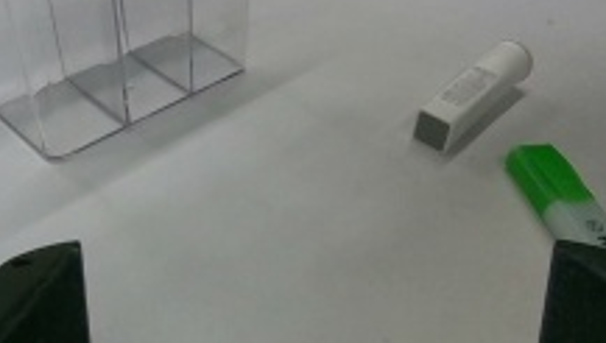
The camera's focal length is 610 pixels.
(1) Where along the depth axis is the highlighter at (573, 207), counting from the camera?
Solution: Measured from the camera, the highlighter at (573, 207) is 10.6 in away.
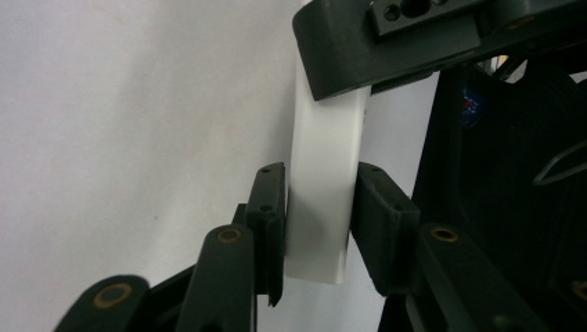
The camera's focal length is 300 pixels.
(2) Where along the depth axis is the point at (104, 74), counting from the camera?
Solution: Measured from the camera, the point at (104, 74) is 5.3 in away.
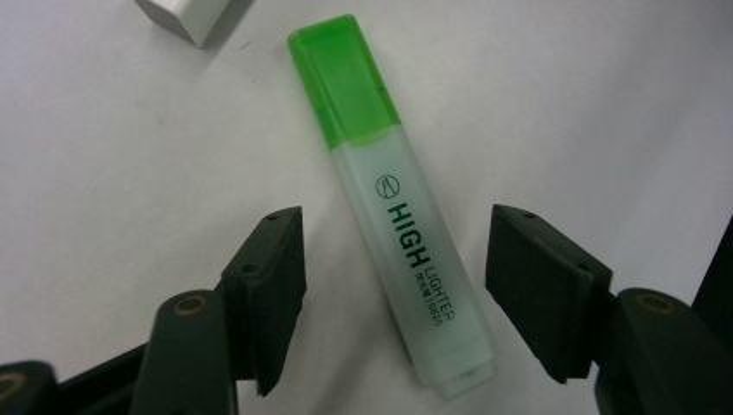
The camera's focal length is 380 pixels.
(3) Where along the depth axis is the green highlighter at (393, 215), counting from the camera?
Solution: Measured from the camera, the green highlighter at (393, 215) is 4.3 in away.
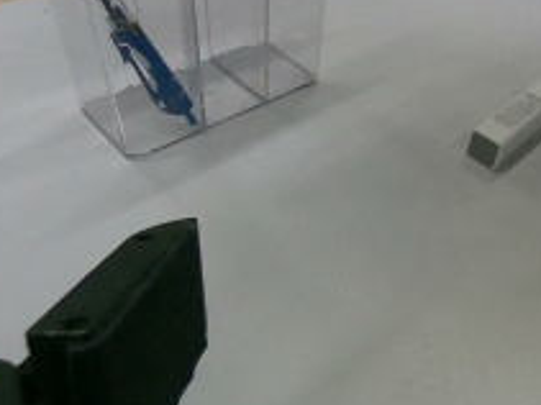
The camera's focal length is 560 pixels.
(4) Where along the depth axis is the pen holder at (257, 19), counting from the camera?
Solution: Measured from the camera, the pen holder at (257, 19) is 11.2 in away.
